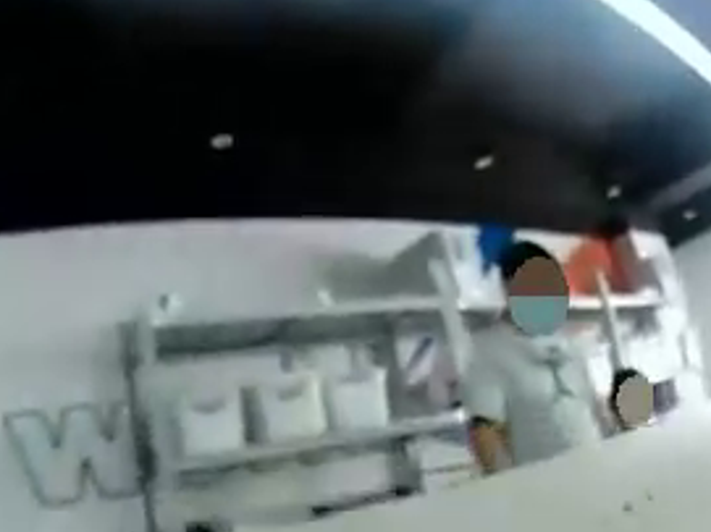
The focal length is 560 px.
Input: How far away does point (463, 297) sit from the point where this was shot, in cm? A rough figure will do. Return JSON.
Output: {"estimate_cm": 295}
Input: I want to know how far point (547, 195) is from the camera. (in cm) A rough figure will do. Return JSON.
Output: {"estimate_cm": 389}
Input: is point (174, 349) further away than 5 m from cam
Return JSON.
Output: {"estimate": false}
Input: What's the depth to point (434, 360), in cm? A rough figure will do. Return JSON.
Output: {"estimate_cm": 309}
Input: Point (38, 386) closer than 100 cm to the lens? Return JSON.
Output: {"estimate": false}
